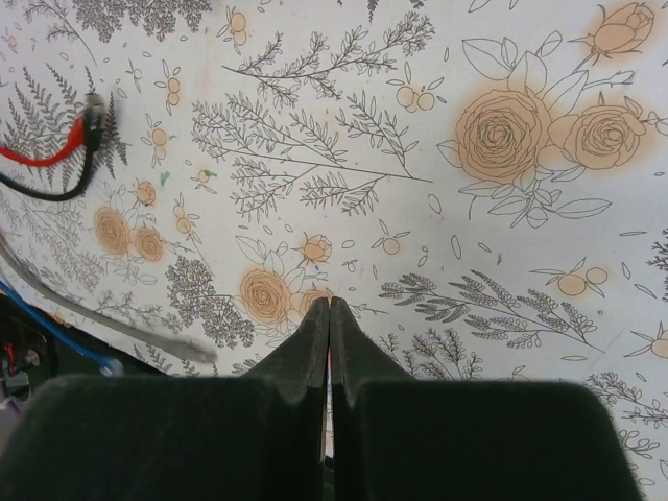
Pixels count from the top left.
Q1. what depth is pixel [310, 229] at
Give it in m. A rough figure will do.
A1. 0.24 metres.

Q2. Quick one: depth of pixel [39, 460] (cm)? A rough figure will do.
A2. 3 centimetres.

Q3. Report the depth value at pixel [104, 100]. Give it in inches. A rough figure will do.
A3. 11 inches.

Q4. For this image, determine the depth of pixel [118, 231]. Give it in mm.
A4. 320 millimetres.

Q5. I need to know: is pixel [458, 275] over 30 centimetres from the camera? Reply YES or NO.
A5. NO.

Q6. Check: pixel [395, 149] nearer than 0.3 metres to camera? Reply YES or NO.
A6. YES.

